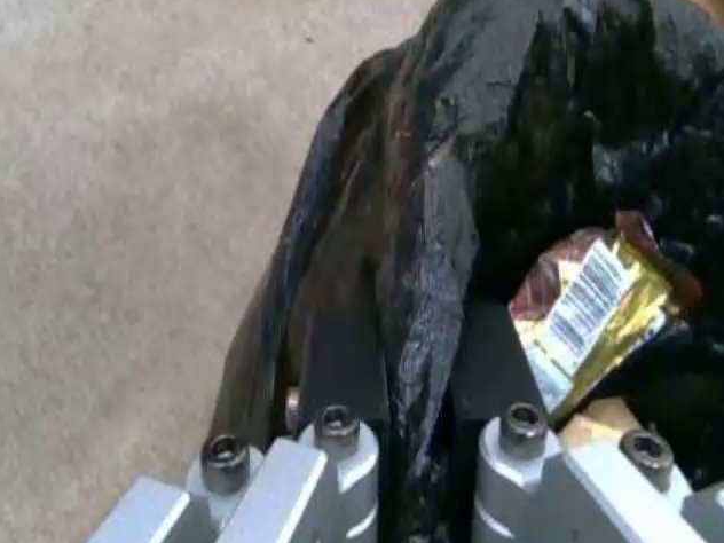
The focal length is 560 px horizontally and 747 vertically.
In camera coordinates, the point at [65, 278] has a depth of 32 centimetres.
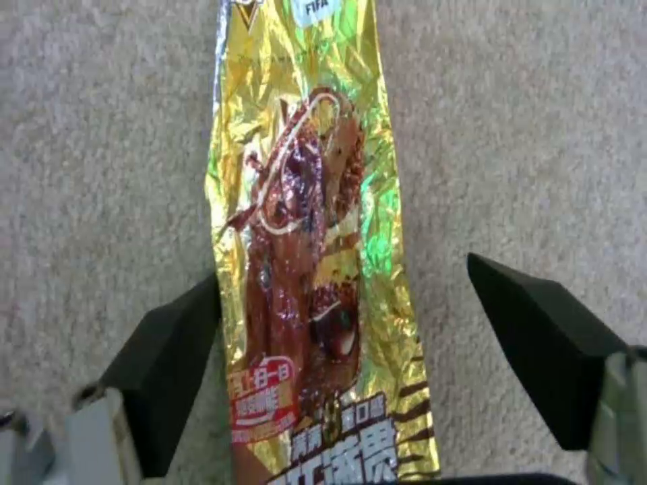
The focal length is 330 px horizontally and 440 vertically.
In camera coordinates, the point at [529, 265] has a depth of 15 centimetres.
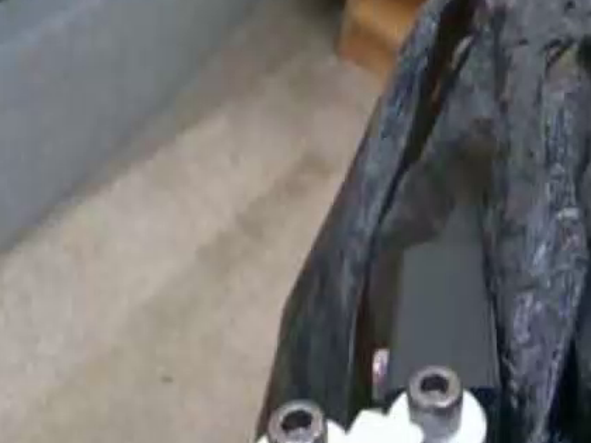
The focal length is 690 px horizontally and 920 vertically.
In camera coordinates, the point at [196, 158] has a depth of 90 centimetres.
